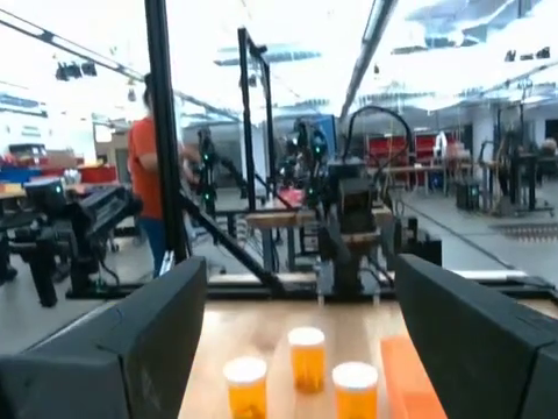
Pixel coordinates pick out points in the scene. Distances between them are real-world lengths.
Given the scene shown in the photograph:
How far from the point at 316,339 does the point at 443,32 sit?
5.740 metres

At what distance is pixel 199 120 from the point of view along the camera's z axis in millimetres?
5019

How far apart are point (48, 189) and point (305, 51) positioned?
4894mm

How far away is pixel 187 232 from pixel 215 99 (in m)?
4.518

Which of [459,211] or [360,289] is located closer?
[360,289]

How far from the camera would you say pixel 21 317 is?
111.12 inches

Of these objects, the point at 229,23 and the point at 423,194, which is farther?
the point at 423,194

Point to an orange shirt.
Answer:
(148,186)

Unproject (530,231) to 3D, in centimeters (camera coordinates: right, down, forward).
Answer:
(294.2, 25.2, 440.8)

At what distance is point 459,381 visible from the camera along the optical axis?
0.264 feet

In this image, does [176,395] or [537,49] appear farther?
[537,49]

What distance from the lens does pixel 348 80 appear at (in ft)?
17.264

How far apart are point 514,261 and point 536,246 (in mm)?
796

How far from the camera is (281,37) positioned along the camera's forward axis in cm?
505.3

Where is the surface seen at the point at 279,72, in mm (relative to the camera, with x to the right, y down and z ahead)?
(7, -1872, 5156)

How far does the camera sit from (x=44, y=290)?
0.748m

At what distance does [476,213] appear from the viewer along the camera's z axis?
535.1 cm

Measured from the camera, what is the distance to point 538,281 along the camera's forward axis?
0.770m
